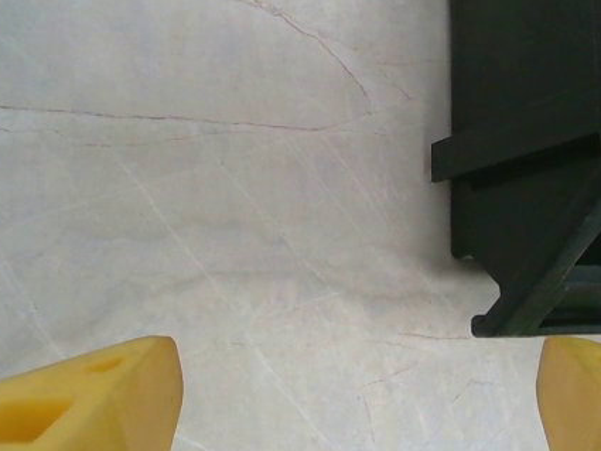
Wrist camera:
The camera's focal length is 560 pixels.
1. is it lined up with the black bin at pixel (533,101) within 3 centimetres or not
Nope
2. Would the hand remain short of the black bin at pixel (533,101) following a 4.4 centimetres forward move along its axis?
Yep
